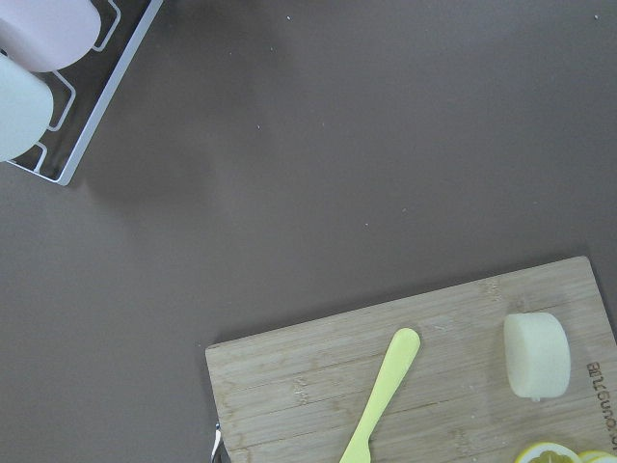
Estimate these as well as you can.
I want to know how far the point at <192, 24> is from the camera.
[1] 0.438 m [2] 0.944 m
[1] 0.438 m
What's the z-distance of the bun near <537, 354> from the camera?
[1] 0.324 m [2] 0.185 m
[1] 0.324 m
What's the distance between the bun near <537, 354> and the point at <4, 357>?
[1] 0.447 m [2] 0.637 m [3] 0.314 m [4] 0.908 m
[1] 0.447 m
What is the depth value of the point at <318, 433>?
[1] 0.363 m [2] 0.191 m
[1] 0.363 m
